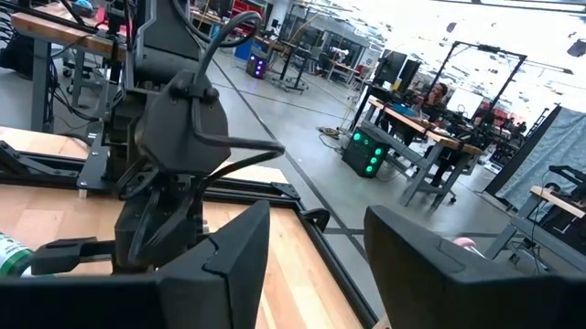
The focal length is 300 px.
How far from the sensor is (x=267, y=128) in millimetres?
3806

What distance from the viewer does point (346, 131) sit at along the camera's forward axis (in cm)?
448.8

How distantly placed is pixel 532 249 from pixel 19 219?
350.6 cm

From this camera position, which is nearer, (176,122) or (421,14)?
(176,122)

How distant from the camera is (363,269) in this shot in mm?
2004

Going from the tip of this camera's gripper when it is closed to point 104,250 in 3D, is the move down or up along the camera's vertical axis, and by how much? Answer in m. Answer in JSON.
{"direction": "down", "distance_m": 0.060}

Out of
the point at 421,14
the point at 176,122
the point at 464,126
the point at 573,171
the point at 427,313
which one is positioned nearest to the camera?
the point at 427,313

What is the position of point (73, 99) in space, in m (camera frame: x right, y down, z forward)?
(-1.774, -0.516, 2.400)

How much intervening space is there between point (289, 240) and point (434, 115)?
3.34 metres

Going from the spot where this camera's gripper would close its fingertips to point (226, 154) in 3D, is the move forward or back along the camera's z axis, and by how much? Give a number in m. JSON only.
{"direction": "forward", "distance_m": 0.120}

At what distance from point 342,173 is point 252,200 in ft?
9.22

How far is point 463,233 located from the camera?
3.14 m

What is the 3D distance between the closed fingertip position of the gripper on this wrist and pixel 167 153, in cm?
13.5

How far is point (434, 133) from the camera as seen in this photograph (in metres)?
2.97

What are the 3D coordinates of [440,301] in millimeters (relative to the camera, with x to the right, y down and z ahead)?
(30, 28, 60)

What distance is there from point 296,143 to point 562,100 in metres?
3.93

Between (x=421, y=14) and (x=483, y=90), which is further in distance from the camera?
(x=421, y=14)

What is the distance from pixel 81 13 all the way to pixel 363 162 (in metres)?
2.87

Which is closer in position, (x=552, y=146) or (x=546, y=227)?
(x=546, y=227)

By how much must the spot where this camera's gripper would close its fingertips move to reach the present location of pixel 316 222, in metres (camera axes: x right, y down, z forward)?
(0.045, 0.116, 0.555)

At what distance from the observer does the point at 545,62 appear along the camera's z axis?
14.636 feet

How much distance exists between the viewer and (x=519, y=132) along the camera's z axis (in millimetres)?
4504

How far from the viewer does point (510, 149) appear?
468.5 centimetres

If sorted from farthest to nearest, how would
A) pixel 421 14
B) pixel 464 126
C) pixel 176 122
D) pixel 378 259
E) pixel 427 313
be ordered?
1. pixel 421 14
2. pixel 464 126
3. pixel 176 122
4. pixel 378 259
5. pixel 427 313

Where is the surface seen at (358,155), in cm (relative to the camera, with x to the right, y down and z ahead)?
(80.3, -8.0, 357.3)

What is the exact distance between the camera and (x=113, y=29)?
59.93 inches

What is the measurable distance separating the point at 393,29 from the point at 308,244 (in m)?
5.69
